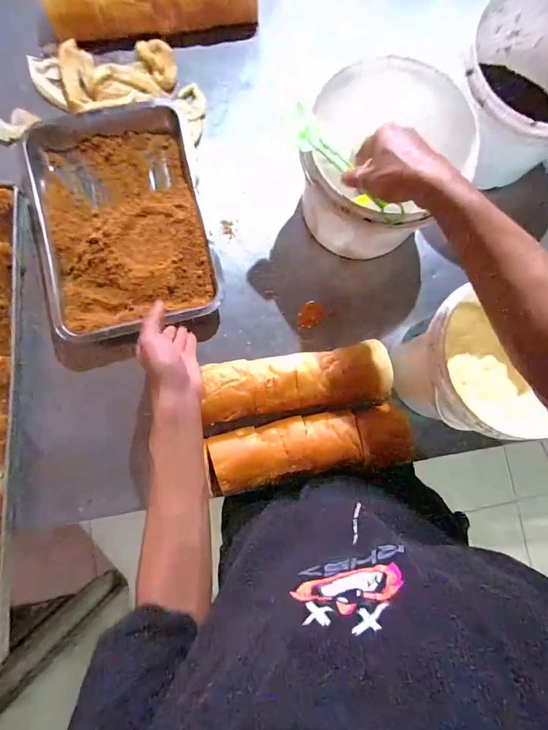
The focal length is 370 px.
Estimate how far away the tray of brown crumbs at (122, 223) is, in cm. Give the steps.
Opposite edges: (93, 111), (133, 335)
True span ≈ 35.8 cm
Span in the image = √((133 - 93)² + (335 - 111)²) = 228 px
Depth = focal length · true span / span in the image = 370 · 35.8 / 228 = 58.1 cm
